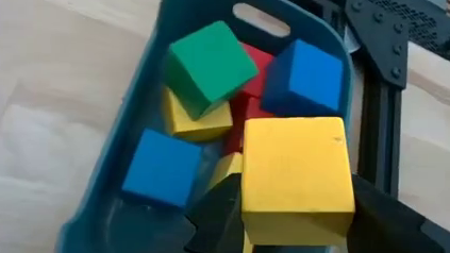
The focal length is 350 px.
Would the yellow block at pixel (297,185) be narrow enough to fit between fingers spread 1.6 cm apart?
Nope
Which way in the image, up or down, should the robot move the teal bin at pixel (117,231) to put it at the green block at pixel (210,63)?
up
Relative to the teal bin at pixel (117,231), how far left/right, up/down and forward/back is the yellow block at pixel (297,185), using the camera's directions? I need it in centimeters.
right: 7.9; up: 3.5; back: 7.4
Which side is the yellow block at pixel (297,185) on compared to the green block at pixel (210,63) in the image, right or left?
right
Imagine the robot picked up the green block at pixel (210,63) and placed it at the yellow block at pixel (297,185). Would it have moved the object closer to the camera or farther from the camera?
closer
